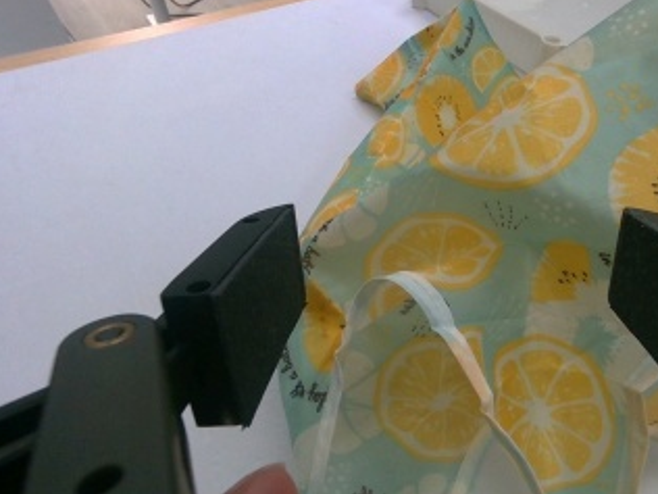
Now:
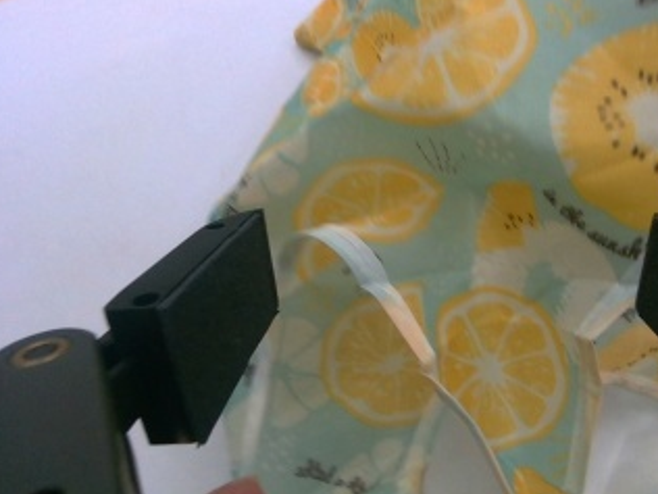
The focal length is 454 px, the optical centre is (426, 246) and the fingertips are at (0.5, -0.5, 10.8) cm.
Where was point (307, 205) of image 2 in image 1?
[379, 251]
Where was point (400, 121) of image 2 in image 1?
[472, 184]
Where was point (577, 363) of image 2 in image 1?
[624, 413]
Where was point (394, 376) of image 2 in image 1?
[442, 413]
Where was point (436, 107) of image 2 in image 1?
[506, 174]
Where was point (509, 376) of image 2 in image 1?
[556, 420]
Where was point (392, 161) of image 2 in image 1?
[459, 217]
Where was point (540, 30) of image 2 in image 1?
[601, 113]
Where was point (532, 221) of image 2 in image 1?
[585, 279]
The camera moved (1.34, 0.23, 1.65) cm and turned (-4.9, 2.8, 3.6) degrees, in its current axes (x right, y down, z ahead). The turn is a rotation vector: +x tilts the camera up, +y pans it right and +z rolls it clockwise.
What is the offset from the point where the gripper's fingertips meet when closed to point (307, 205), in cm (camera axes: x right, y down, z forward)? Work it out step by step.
Match in image 1: (379, 251)
Lens distortion: small
Without the rotation = (379, 251) rotated by (4.9, -2.8, -3.6) degrees = (355, 216)
Shift in x = 355 - 307 = 48 px
Pixels from centre = 355 - 426 = -71 px
Depth = (focal length * move right - pixels from centre * move ahead) / shift = (454 * 1.34 - (-71) * 1.65) / 48 = (608.36 - (-117.15)) / 48 = 725.51 / 48 = 15.1 cm
Right of the camera = (x - centre x) * depth / focal length = (307 - 426) * 15.1 / 454 = -4.0 cm
Down from the camera = (y - centre y) * depth / focal length = (205 - 246) * 15.1 / 454 = -1.4 cm
From the fingertips = (right, down, depth) - fingertips = (-4.0, -1.4, 15.1) - (0.5, -0.5, 10.8) = (-4.5, -0.9, 4.3) cm
Between the fingers? no
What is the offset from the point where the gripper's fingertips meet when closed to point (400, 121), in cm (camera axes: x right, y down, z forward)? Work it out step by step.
Match in image 1: (472, 184)
Lens distortion: small
Without the rotation = (472, 184) rotated by (4.9, -2.8, -3.6) degrees = (445, 142)
Shift in x = 445 - 400 = 45 px
Pixels from centre = 445 - 426 = 19 px
Depth = (focal length * move right - pixels from centre * move ahead) / shift = (454 * 1.34 - 19 * 1.65) / 45 = (608.36 - 31.35) / 45 = 577.01 / 45 = 12.8 cm
Right of the camera = (x - centre x) * depth / focal length = (400 - 426) * 12.8 / 454 = -0.7 cm
Down from the camera = (y - centre y) * depth / focal length = (121 - 246) * 12.8 / 454 = -3.5 cm
From the fingertips = (right, down, depth) - fingertips = (-0.7, -3.5, 12.8) - (0.5, -0.5, 10.8) = (-1.2, -3.0, 2.0) cm
Between the fingers? no
